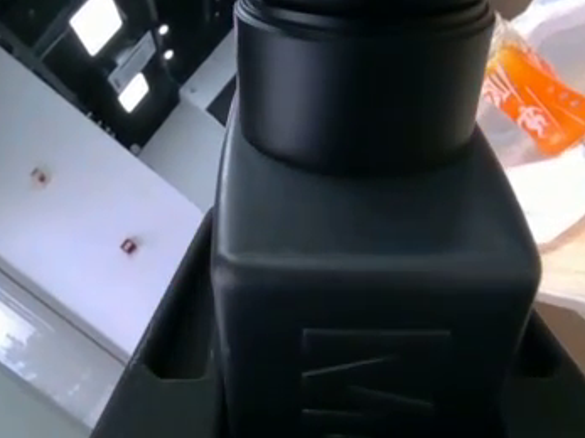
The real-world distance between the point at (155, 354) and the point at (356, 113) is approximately 4.7 cm.
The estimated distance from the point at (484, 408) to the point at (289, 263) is 3.4 cm.
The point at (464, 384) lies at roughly 6.6 cm from the camera.
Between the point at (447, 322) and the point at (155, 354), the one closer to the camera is the point at (447, 322).
